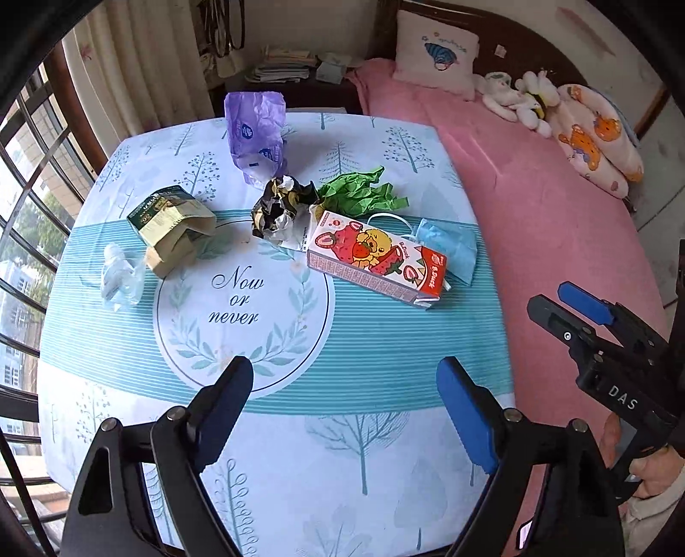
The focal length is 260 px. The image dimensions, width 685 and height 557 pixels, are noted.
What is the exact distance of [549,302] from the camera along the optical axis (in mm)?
130

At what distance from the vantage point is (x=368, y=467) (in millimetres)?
206

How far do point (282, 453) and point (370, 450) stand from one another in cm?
8.2

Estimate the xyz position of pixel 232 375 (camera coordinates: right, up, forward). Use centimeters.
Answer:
(-3.9, -3.1, 8.6)

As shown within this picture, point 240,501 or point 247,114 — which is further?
point 247,114

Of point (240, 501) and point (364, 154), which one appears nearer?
point (240, 501)

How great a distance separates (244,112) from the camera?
279mm

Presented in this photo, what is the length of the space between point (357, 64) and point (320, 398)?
3.996ft

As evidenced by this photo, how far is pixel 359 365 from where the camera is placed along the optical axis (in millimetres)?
245

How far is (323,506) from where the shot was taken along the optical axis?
0.186 m

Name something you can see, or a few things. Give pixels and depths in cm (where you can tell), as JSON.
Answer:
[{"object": "blue face mask", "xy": [450, 247], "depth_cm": 28.5}, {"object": "purple bag", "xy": [257, 133], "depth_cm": 29.6}, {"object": "table", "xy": [364, 386], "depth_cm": 23.7}, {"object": "crushed green-and-tan box", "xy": [174, 225], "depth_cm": 21.8}, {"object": "black-and-white foil wad", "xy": [281, 208], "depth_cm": 25.3}, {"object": "clear crumpled plastic wrap", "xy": [120, 274]}]

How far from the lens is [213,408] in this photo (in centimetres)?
6.9

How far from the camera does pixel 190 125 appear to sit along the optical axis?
368mm

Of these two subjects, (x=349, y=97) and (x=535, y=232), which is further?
(x=349, y=97)

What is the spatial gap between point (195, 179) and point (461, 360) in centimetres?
41.9

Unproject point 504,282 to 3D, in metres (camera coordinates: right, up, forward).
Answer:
(0.333, 0.015, 0.465)

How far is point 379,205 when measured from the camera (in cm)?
28.0

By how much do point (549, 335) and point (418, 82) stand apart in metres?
0.984
